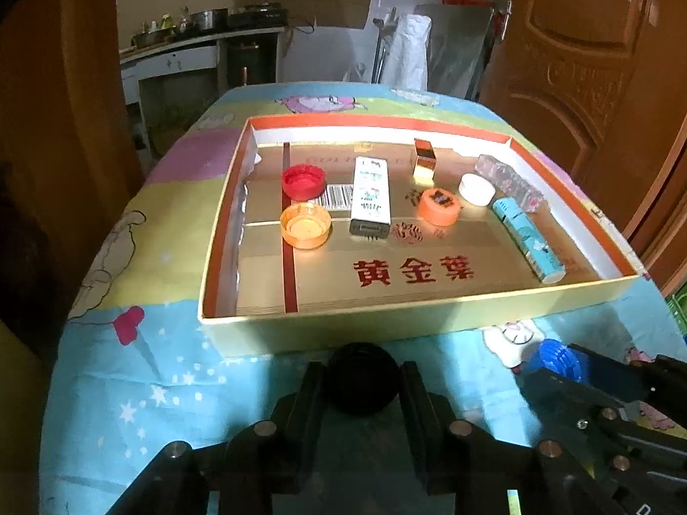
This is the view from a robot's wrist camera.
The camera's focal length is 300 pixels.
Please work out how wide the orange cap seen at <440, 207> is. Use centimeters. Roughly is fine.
3

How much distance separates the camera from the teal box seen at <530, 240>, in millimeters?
198

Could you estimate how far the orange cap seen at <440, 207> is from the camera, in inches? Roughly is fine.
8

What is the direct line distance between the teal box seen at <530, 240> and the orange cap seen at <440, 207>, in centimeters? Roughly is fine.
7

